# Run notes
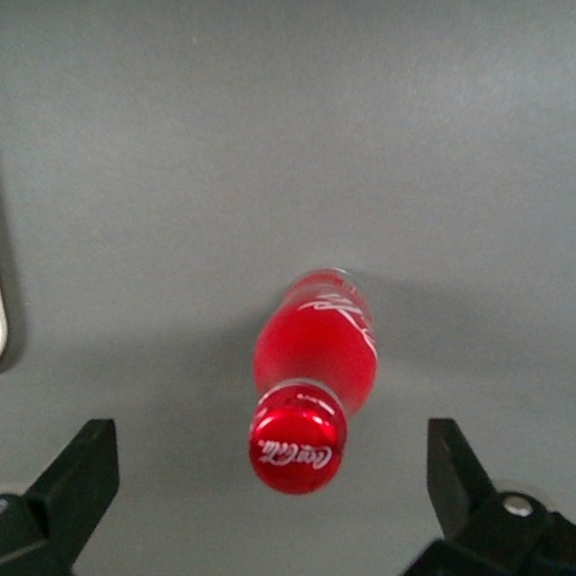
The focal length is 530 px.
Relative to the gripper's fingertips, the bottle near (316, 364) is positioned 1.5 cm right, 1.2 cm up and 2.2 cm forward.
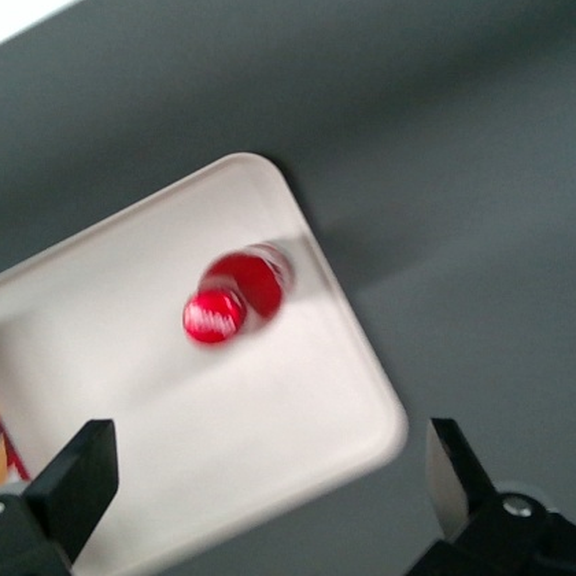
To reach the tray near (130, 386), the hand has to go left.
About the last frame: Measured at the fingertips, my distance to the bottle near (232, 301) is 13.7 cm.
